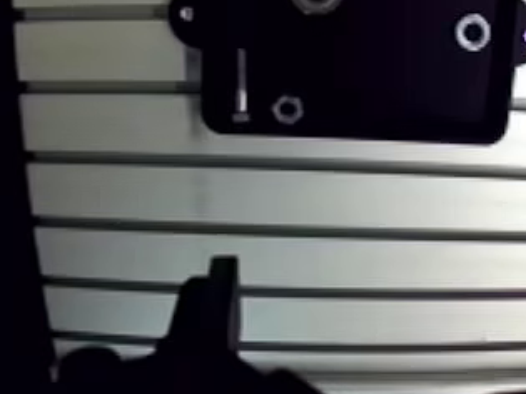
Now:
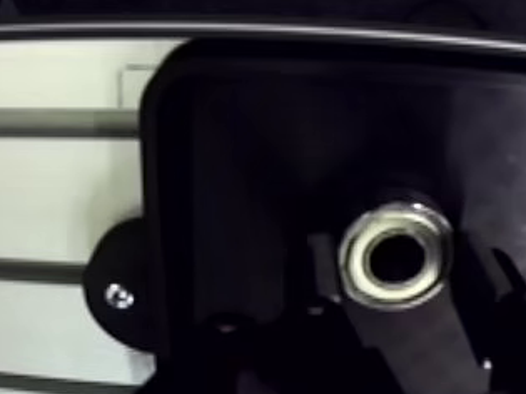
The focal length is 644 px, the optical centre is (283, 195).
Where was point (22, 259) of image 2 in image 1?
[132, 9]
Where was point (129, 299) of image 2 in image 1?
[193, 14]
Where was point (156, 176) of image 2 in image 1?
out of view
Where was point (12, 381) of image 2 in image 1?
[113, 90]
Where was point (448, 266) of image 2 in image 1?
out of view
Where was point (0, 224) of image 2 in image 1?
out of view
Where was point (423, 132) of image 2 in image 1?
out of view
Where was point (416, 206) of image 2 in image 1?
out of view
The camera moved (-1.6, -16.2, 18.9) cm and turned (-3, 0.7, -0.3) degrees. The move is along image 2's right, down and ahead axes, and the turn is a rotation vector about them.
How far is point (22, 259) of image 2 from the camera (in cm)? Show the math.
In image 1: (132, 9)
Lens distortion: too large to triangulate
Estimated depth ≈ 19.7 cm
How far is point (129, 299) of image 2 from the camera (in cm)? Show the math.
In image 1: (193, 14)
Lens distortion: too large to triangulate
Estimated depth ≈ 18.5 cm
